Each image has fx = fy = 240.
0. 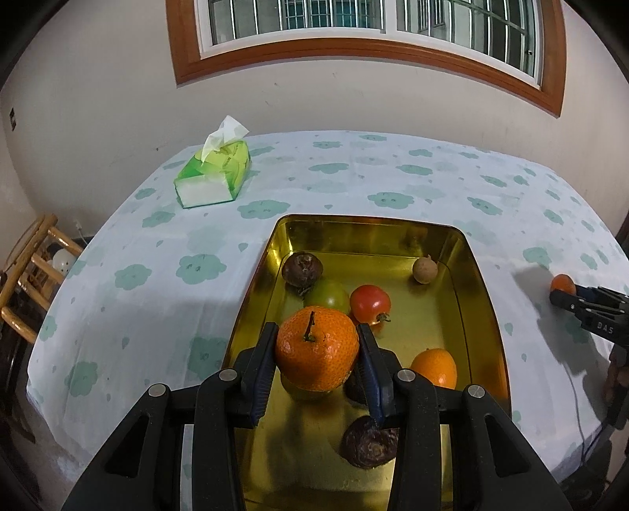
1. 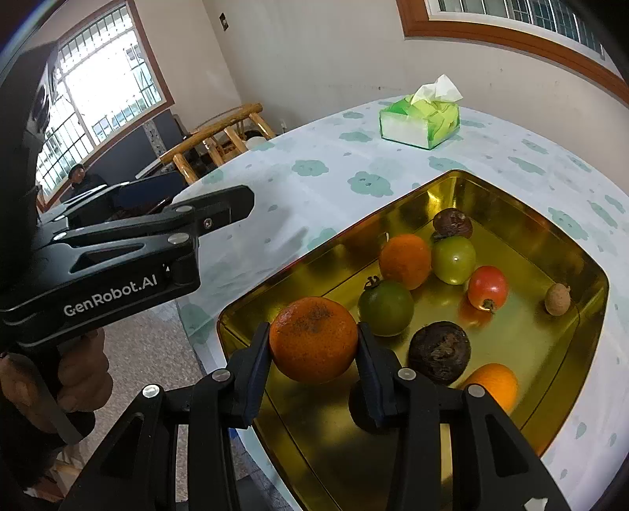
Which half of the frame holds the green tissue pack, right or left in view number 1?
Right.
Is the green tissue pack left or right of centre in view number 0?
Left.
